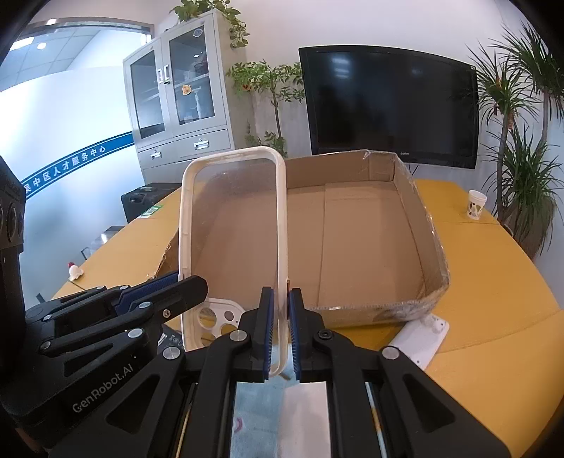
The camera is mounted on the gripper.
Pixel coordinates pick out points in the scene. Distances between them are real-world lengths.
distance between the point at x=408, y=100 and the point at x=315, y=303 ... 119 cm.
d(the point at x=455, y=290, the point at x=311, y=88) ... 111 cm.
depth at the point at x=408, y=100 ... 85 cm.
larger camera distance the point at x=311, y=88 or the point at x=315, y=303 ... The point at x=311, y=88.
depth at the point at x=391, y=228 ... 35 cm.
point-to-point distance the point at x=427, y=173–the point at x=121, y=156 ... 201 cm.
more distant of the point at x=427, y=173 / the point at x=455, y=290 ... The point at x=427, y=173.
